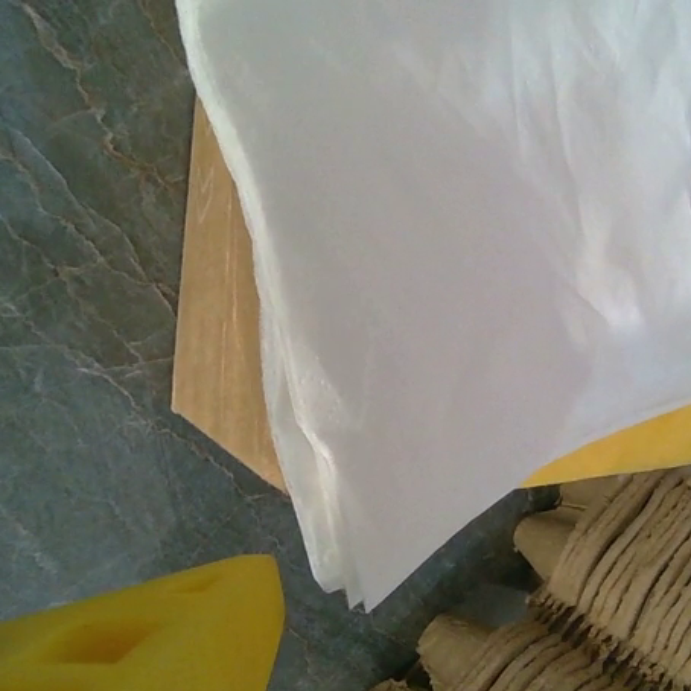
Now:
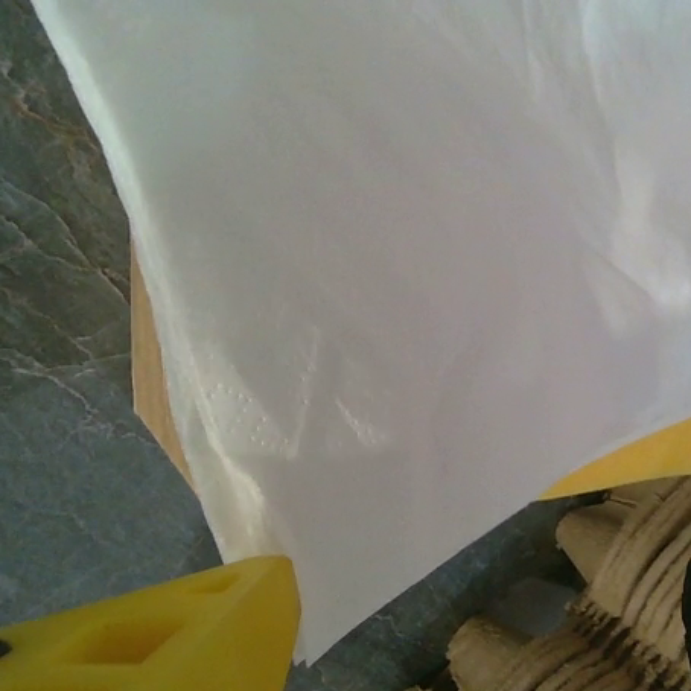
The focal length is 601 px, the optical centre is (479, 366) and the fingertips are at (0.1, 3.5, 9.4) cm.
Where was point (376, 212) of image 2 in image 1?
[410, 243]
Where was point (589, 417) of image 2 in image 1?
[559, 418]
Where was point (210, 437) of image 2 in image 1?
[298, 416]
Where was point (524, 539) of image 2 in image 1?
[486, 542]
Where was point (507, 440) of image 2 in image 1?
[500, 433]
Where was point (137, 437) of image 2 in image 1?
[171, 433]
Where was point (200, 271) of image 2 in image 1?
[297, 283]
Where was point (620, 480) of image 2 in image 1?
[580, 475]
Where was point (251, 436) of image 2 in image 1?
[329, 415]
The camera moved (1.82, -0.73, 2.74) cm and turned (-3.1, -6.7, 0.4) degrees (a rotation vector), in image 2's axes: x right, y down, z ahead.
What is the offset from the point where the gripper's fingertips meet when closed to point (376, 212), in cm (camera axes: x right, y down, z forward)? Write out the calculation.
Match in image 1: (410, 243)
Lens distortion: small
Without the rotation = (410, 243) rotated by (3.1, 6.7, -0.4) degrees = (479, 210)
Parallax in x = 479 - 376 = 103 px
Pixels from centre = 479 - 479 = 0 px
Depth = (focal length * move right - pixels from centre * move ahead) / parallax = (601 * 1.82 - 0 * 2.74) / 103 = (1093.82 - 0) / 103 = 1093.82 / 103 = 10.6 cm
Right of the camera = (x - centre x) * depth / focal length = (376 - 479) * 10.6 / 601 = -1.8 cm
Down from the camera = (y - centre y) * depth / focal length = (212 - 366) * 10.6 / 601 = -2.7 cm
Offset = (right, down, depth) - fingertips = (-1.8, -2.7, 10.6) - (0.1, 3.5, 9.4) = (-1.9, -6.2, 1.2) cm
Is that point where the fingertips would close? no
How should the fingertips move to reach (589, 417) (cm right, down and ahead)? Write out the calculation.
Match in image 1: (559, 418)
Lens distortion: small
Without the rotation = (559, 418) rotated by (3.1, 6.7, -0.4) degrees = (632, 385)
Parallax in x = 632 - 589 = 43 px
Pixels from centre = 632 - 479 = 153 px
Depth = (focal length * move right - pixels from centre * move ahead) / parallax = (601 * 1.82 - 153 * 2.74) / 43 = (1093.82 - 419.22) / 43 = 674.6 / 43 = 15.7 cm
Right of the camera = (x - centre x) * depth / focal length = (589 - 479) * 15.7 / 601 = 2.9 cm
Down from the camera = (y - centre y) * depth / focal length = (417 - 366) * 15.7 / 601 = 1.3 cm
Offset = (right, down, depth) - fingertips = (2.9, 1.3, 15.7) - (0.1, 3.5, 9.4) = (2.8, -2.2, 6.3) cm
Is that point where the fingertips would close? no
